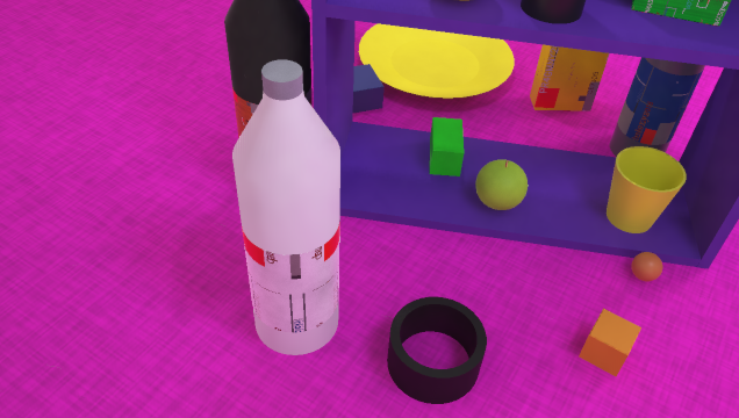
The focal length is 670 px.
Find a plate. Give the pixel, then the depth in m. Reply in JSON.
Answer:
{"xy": [436, 60], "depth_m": 1.084}

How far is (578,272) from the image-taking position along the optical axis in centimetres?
78.0

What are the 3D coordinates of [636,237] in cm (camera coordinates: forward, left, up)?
(80.6, -32.4, -3.5)

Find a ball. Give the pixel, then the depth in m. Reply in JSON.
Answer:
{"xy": [646, 266], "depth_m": 0.752}

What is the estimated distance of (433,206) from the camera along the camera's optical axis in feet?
2.724

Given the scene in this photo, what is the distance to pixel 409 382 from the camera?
642 mm

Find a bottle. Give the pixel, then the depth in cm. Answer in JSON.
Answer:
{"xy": [289, 215], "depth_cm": 54.4}

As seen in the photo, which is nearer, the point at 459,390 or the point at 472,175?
the point at 459,390

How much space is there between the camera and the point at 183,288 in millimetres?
742

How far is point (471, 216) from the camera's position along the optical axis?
0.820 meters

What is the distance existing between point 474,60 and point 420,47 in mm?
94

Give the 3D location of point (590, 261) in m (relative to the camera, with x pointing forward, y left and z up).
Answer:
(0.793, -0.264, -0.063)

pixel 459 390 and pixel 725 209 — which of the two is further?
pixel 725 209

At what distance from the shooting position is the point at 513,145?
0.922m

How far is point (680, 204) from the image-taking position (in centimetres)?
85.0

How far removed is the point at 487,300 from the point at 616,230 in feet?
0.650

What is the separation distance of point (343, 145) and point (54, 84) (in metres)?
0.454

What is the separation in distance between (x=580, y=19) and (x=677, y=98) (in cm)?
28.1

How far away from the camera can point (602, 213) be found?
83.4cm

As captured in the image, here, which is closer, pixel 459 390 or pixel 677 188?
pixel 459 390
